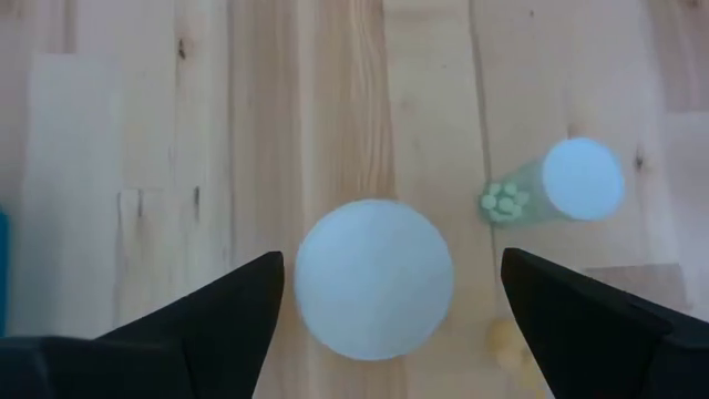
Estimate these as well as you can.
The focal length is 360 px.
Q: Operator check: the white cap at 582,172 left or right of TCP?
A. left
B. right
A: B.
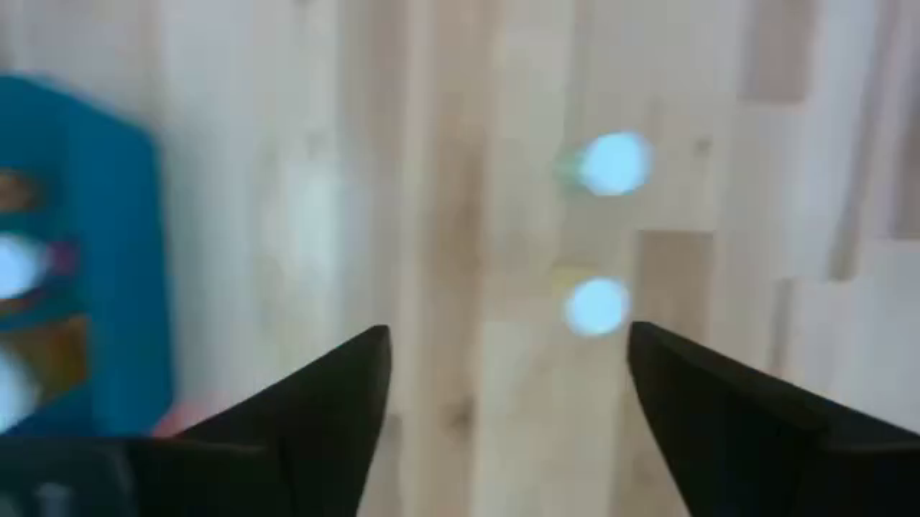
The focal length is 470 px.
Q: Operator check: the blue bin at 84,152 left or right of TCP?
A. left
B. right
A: A.
